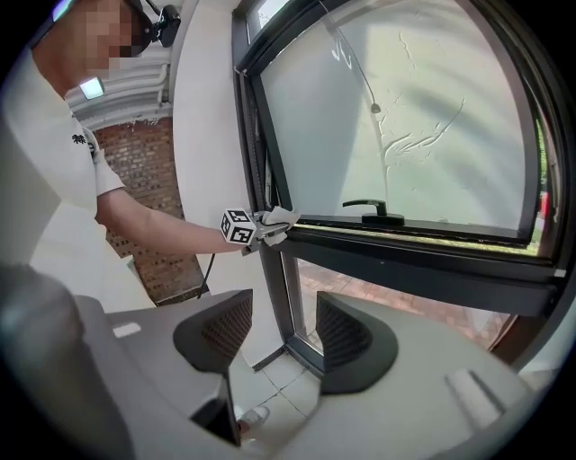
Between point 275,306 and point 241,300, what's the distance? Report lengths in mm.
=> 618 mm
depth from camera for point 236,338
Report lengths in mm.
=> 84 mm
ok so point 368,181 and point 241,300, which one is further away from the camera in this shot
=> point 368,181
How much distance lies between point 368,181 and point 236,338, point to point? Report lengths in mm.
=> 403 mm
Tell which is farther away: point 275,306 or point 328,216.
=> point 275,306
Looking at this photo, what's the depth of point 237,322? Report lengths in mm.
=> 85 mm
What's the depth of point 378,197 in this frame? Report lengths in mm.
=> 307 mm
